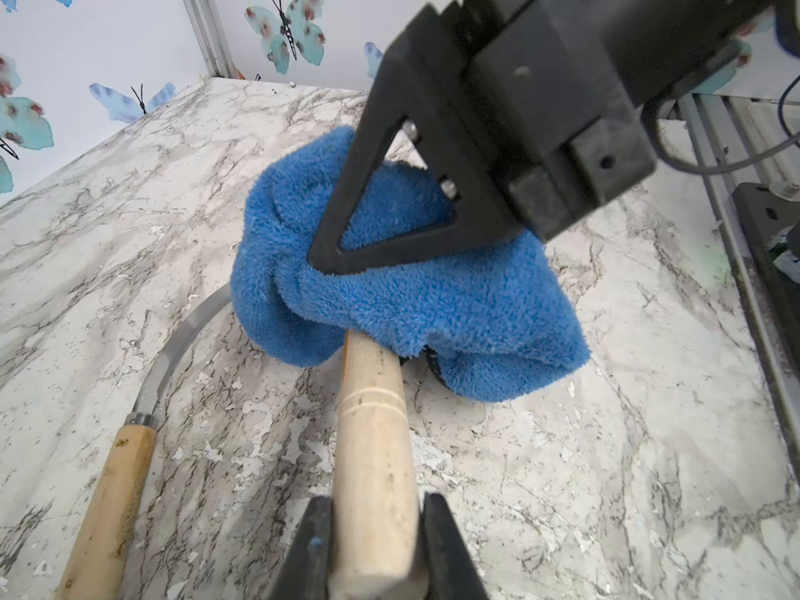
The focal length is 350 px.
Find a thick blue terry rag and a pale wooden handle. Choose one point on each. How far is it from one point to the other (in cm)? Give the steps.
Thick blue terry rag: pixel (481, 305), depth ≈ 12.1 cm
Pale wooden handle: pixel (94, 569), depth ≈ 15.9 cm
Offset in the image plane ≈ 20.0 cm
Depth offset = 15.9 − 12.1 = 3.8 cm
Total distance = √(offset in the image plane² + depth offset²) = √(20.0² + 3.8²) = 20.4 cm
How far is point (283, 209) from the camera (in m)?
0.13
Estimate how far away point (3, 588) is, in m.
0.17
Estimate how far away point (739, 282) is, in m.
0.26
